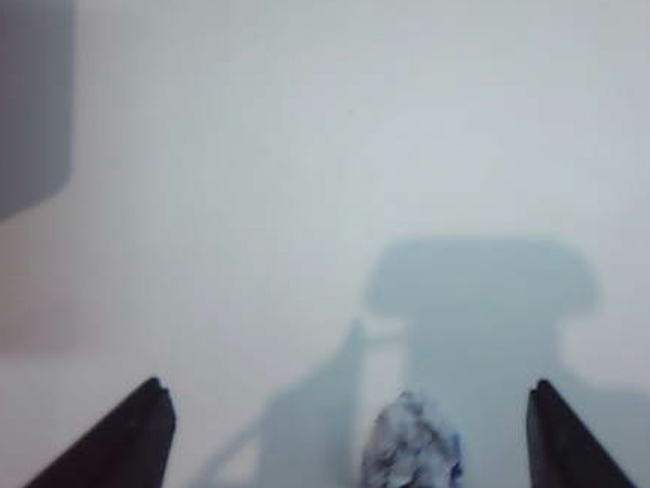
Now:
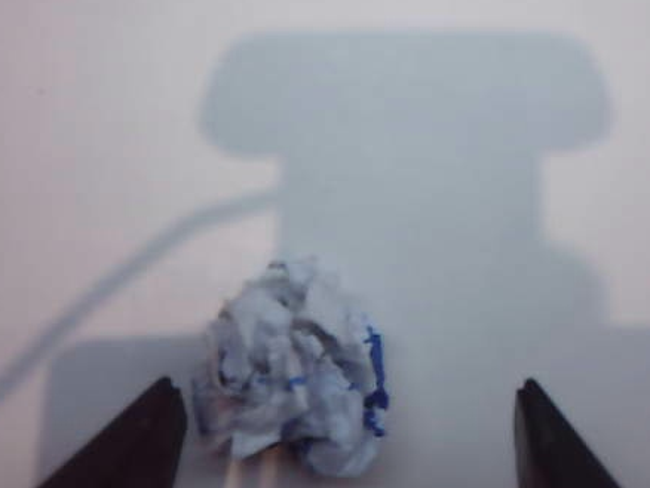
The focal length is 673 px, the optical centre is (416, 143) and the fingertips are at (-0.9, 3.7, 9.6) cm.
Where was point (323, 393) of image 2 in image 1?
[431, 462]
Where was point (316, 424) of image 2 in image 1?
[427, 479]
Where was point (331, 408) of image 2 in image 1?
[435, 470]
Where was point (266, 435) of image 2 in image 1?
[405, 477]
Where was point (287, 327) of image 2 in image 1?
[414, 424]
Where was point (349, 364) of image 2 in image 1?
[444, 448]
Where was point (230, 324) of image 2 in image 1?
[385, 421]
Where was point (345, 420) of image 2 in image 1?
[441, 477]
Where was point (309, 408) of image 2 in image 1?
[424, 468]
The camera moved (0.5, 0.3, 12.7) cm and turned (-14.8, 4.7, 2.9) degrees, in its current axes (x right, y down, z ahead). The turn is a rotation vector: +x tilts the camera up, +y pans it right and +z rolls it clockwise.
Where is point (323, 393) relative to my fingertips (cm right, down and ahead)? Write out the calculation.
Same point in image 1: (431, 462)
Lens distortion: small
With the camera's turn undone = (431, 462) rotated by (14.8, -4.7, -2.9) degrees = (387, 269)
Disparity in y = 269 − 393 = -124 px
Pixels from centre = 269 − 143 = 126 px
Depth = (focal length × move down − pixels from centre × move ahead) ÷ disparity = (673 × 0.3 − 126 × 12.7) ÷ (-124) = (201.9 − 1600.2) ÷ (-124) = -1398.3 ÷ (-124) = 11.3 cm
Right of the camera = (x − centre x) × depth ÷ focal length = (323 − 416) × 11.3 ÷ 673 = -1.6 cm
Down from the camera = (y − centre y) × depth ÷ focal length = (393 − 143) × 11.3 ÷ 673 = 4.2 cm
Offset = (right, down, depth) − fingertips = (-1.6, 4.2, 11.3) − (-0.9, 3.7, 9.6) = (-0.7, 0.5, 1.7) cm
Between the fingers? maybe
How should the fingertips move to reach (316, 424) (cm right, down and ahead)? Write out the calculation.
Same point in image 1: (427, 479)
Lens distortion: small
With the camera's turn undone = (427, 479) rotated by (14.8, -4.7, -2.9) degrees = (384, 283)
Disparity in y = 283 − 424 = -141 px
Pixels from centre = 283 − 143 = 140 px
Depth = (focal length × move down − pixels from centre × move ahead) ÷ disparity = (673 × 0.3 − 140 × 12.7) ÷ (-141) = (201.9 − 1778) ÷ (-141) = -1576.1 ÷ (-141) = 11.2 cm
Right of the camera = (x − centre x) × depth ÷ focal length = (316 − 416) × 11.2 ÷ 673 = -1.7 cm
Down from the camera = (y − centre y) × depth ÷ focal length = (424 − 143) × 11.2 ÷ 673 = 4.7 cm
Offset = (right, down, depth) − fingertips = (-1.7, 4.7, 11.2) − (-0.9, 3.7, 9.6) = (-0.8, 1.0, 1.6) cm
Between the fingers? maybe
